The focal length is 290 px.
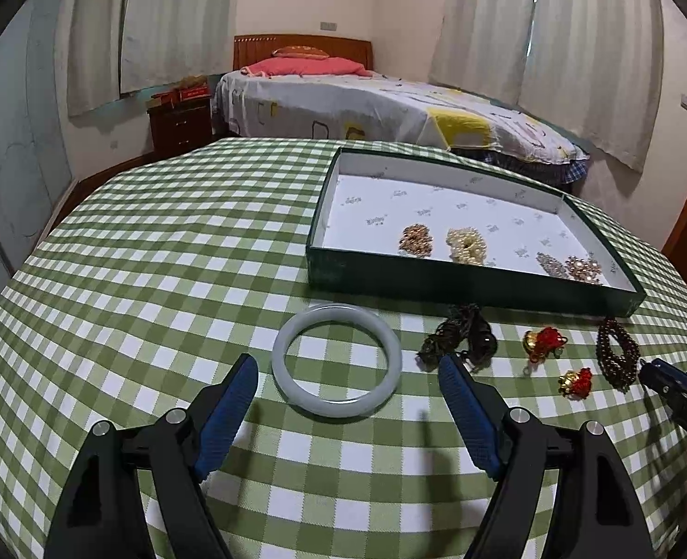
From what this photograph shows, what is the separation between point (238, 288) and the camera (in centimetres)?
18.5

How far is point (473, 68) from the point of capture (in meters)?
1.424

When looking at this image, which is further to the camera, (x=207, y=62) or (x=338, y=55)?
(x=338, y=55)

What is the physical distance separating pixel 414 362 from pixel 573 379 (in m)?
0.112

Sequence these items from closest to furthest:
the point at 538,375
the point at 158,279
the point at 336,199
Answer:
the point at 538,375
the point at 158,279
the point at 336,199

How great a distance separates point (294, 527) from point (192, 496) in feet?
0.232

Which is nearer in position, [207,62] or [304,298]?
[304,298]

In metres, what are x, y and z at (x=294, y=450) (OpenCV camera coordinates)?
(-0.023, 0.077, 0.112)

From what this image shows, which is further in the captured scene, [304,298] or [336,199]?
[336,199]

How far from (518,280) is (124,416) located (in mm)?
252

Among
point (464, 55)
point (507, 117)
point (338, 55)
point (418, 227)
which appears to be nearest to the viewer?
point (418, 227)

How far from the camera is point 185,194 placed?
291 millimetres

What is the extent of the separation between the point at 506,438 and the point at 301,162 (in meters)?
0.377

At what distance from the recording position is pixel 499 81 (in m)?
1.315

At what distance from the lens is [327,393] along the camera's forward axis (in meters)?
0.136

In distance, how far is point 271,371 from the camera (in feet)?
0.466

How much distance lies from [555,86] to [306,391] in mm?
1942

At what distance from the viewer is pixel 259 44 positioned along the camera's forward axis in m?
1.652

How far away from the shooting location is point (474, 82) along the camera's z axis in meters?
1.471

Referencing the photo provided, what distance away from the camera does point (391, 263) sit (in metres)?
0.165

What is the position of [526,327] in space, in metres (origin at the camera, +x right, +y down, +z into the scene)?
(0.131, 0.034, 0.174)

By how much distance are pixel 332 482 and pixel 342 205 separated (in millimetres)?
234

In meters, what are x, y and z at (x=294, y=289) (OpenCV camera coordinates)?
(-0.032, 0.007, 0.187)
